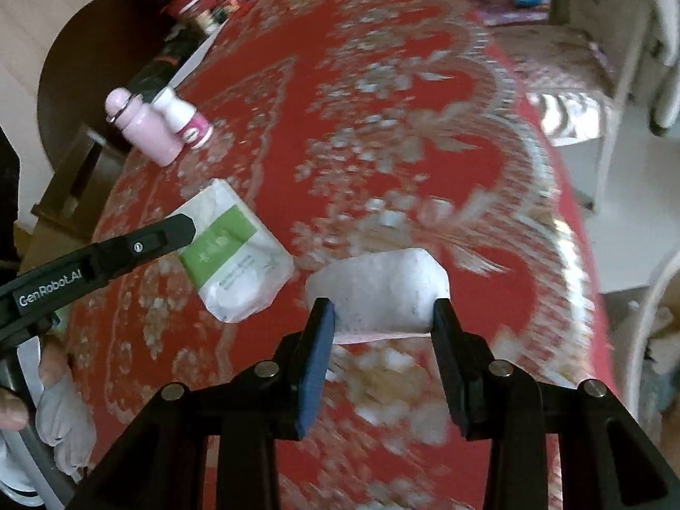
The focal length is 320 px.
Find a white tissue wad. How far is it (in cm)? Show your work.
Location: (383, 295)
Opposite edges: (373, 253), (382, 338)
Size in pixels = sqrt((382 - 373)^2 + (338 - 253)^2) = 85 px
True size ≈ 3.4 cm
Depth = focal length * true size / size in pixels = 320 * 3.4 / 85 = 12.8 cm
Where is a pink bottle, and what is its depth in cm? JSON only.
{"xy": [141, 124], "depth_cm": 39.0}
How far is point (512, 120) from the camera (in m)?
0.24
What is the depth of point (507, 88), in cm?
26.4
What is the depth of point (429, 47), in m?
0.34
